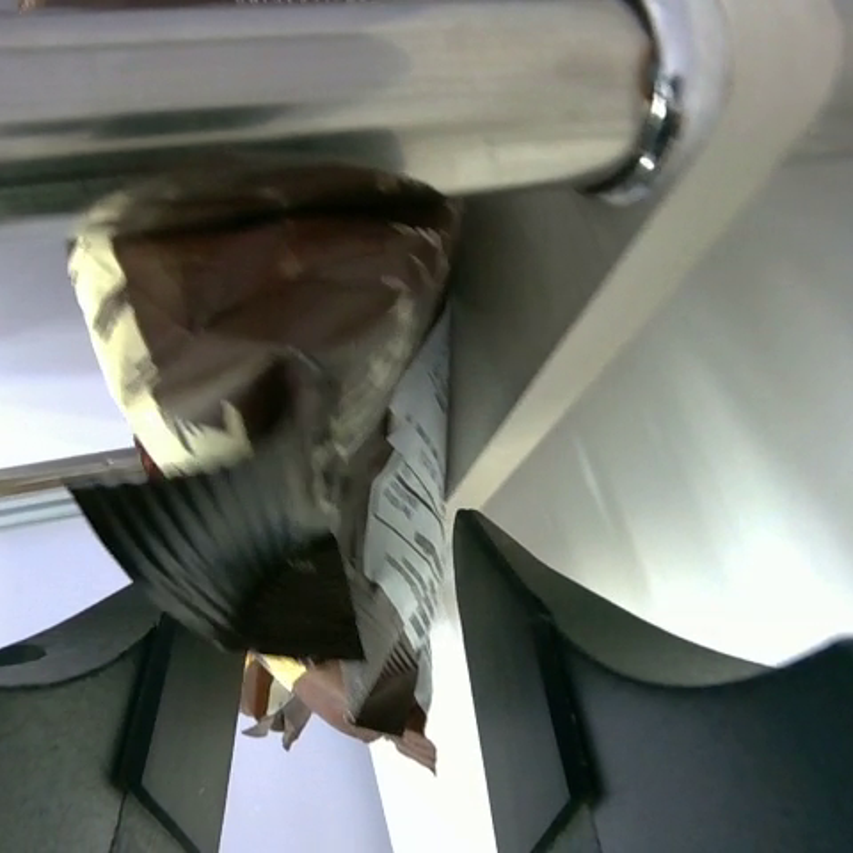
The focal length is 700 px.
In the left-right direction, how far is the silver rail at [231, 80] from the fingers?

Left by 0.012 meters

